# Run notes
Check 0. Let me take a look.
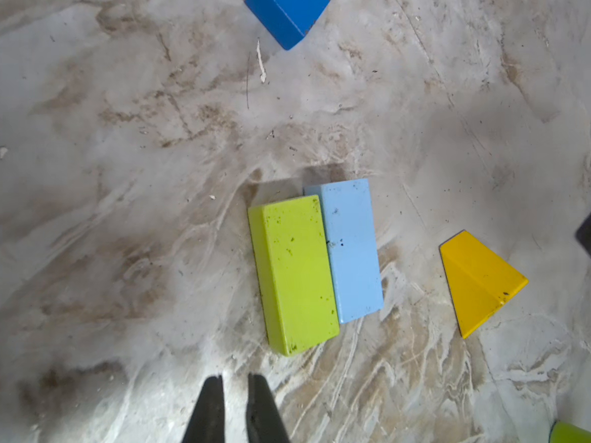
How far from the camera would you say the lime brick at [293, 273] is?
~5.9 inches.

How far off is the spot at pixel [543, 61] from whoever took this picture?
~12.1 inches.

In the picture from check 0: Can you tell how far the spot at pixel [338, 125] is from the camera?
~7.3 inches.

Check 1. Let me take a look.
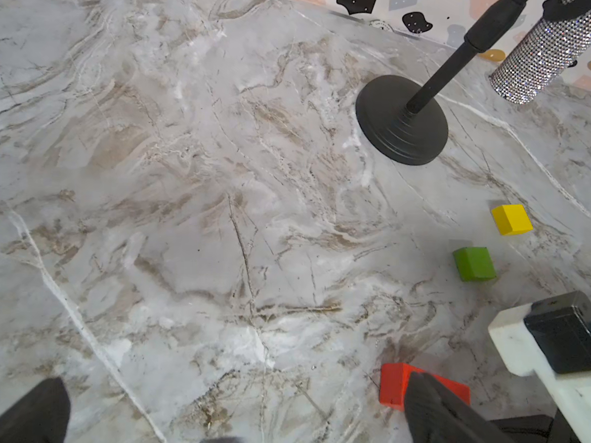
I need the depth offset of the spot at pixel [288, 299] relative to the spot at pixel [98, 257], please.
~2.0 inches.

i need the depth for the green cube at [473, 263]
~14.9 inches.

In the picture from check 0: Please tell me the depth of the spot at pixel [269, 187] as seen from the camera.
~6.3 inches.

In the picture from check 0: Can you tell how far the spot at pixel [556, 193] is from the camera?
~12.4 inches.

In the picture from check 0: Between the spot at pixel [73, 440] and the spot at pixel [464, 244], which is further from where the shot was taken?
The spot at pixel [464, 244].

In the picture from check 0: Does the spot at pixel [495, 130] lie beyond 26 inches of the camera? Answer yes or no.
No.

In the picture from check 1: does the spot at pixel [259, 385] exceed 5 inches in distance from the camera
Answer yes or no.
Yes.

